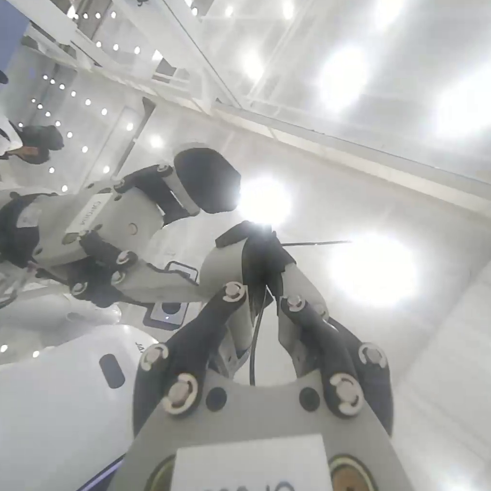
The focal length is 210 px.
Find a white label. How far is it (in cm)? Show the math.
Position in the image: (272, 469)
Edge pixels: (174, 468), (328, 468)
Apparent span = 328 - 174 = 154 px
Actual span ≈ 3.4 cm
Distance = focal length · actual span / apparent span = 210 · 3.4 / 154 = 4.6 cm
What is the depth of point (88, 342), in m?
0.413
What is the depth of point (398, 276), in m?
4.053
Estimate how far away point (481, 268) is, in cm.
361.2
